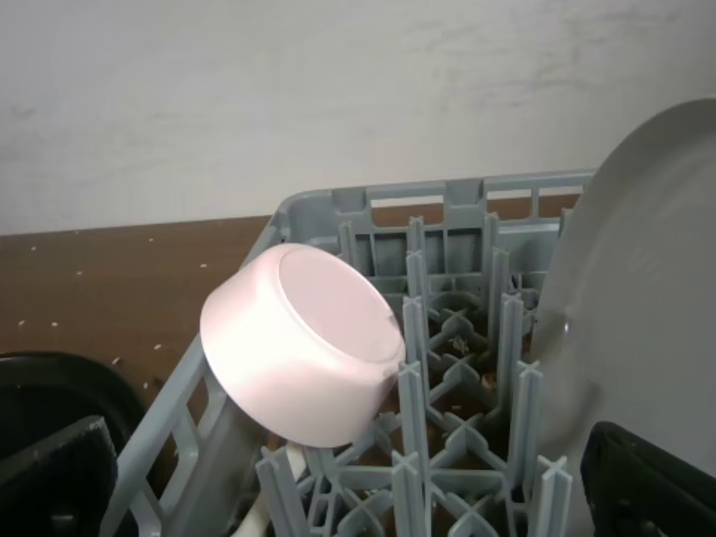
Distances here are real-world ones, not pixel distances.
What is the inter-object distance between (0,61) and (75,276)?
0.974 feet

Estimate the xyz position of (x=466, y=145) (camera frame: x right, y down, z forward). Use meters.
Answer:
(0.129, -0.148, 0.585)

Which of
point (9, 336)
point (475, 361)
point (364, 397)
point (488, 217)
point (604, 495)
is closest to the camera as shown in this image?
point (604, 495)

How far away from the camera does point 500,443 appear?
0.932ft

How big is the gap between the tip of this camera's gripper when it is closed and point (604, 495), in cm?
4.9

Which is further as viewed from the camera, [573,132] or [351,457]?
[573,132]

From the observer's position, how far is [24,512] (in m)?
0.07

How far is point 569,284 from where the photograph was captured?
290 mm

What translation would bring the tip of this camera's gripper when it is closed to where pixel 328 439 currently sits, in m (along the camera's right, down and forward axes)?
(-0.011, 0.047, 0.135)

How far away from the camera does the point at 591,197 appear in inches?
10.43

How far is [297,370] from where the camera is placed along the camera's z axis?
0.695 feet

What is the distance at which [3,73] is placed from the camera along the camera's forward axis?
0.60 metres

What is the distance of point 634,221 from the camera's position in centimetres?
24.2

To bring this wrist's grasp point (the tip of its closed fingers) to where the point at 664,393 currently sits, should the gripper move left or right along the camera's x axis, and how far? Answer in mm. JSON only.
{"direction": "right", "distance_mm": 133}

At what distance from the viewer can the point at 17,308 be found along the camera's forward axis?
517 mm

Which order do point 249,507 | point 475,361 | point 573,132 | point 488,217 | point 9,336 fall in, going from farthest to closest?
point 573,132 > point 9,336 > point 488,217 > point 475,361 > point 249,507

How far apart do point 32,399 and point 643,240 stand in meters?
0.44

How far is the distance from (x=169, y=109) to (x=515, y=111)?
0.42 meters

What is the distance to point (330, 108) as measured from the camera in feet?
1.91

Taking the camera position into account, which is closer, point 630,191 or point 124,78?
point 630,191

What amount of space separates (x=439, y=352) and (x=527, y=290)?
0.331ft

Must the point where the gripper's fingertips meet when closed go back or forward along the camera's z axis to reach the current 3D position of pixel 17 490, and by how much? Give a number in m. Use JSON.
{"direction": "back", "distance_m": 0.029}

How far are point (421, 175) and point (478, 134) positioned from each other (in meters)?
0.08

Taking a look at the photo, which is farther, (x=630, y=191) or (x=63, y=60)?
(x=63, y=60)

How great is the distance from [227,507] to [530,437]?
15.9 centimetres

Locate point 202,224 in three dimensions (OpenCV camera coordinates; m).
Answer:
(-0.215, -0.061, 0.660)

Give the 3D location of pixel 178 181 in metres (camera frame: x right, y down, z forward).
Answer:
(-0.244, -0.119, 0.649)
